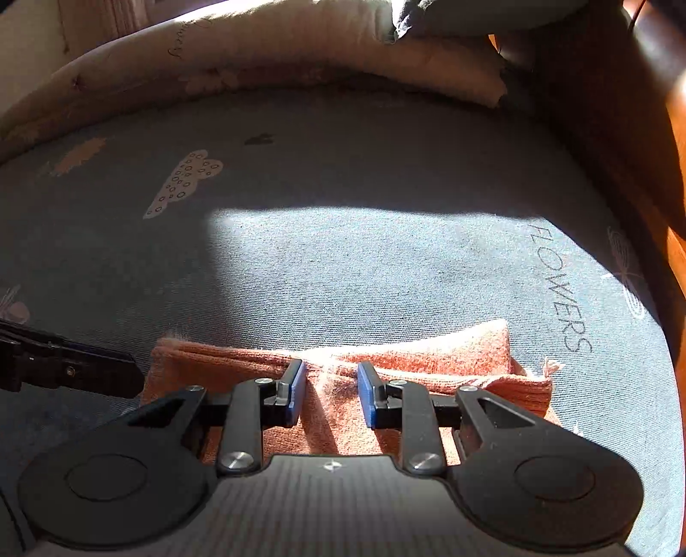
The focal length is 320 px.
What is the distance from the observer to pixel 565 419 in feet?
0.511

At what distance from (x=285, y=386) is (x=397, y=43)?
0.507 m

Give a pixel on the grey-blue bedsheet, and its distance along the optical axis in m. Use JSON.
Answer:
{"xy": [343, 256], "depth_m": 0.242}

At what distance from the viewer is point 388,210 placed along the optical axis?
0.898ft

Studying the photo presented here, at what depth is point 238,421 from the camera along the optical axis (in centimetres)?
7.1

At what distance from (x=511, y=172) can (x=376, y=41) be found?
11.55 inches

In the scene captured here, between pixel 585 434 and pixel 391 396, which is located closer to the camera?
pixel 391 396

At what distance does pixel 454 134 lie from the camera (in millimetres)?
371

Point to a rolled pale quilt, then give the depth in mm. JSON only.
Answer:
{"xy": [257, 56], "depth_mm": 434}

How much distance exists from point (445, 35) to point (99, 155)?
61.8cm

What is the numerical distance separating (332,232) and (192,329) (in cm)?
13.3

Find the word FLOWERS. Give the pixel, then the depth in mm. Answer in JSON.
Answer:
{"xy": [557, 291], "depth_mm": 215}

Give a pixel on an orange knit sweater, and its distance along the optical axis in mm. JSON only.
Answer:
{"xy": [428, 355], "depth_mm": 173}

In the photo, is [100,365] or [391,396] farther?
[100,365]

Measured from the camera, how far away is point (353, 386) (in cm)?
14.3

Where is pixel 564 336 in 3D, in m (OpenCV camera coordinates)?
(0.173, 0.031, 0.191)

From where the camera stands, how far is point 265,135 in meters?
0.379

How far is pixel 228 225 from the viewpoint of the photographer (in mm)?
270

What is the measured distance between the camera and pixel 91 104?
0.516m

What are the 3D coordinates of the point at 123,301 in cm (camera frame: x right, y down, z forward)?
(-17.2, 0.6, 22.6)
